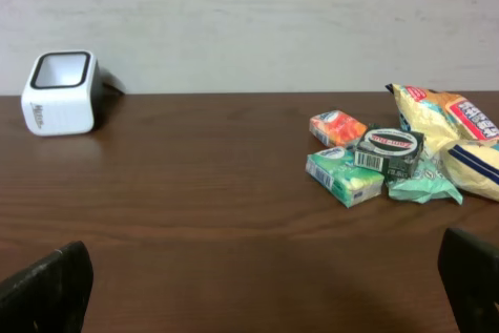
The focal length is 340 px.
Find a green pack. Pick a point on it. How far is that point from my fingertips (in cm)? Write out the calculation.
Where the fingertips would meet: pixel (256, 267), depth ≈ 9.5 cm
Green pack: pixel (352, 182), depth ≈ 35.6 cm
Ahead = object depth - fingertip depth = 35.6 - 9.5 = 26.1 cm
Right of the fingertips ≈ 10.0 cm
Down from the fingertips ≈ 0.7 cm
Total distance = √(ahead² + right² + down²) = √(26.1² + 10.0² + 0.7²) = 28.0 cm
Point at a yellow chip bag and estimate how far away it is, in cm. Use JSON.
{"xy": [485, 169], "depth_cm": 34.1}
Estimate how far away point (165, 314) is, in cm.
25.6
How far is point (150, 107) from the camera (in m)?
0.560
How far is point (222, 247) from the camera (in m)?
0.313
